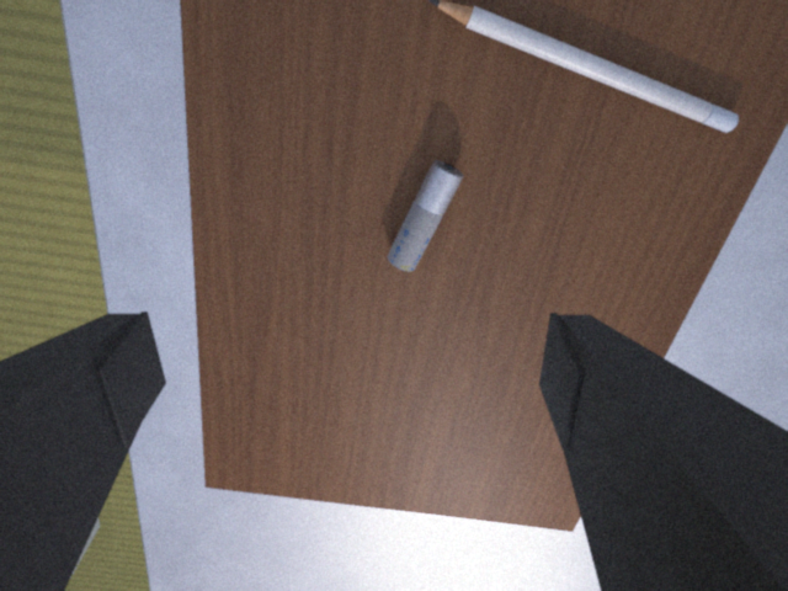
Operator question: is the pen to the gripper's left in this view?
No
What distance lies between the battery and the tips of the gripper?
0.137 m
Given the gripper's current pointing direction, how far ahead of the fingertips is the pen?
0.137 m
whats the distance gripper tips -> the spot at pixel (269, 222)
0.161 m
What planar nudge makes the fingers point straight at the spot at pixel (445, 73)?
0.027 m to the right, 0.034 m up
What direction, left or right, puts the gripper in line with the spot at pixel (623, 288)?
Right
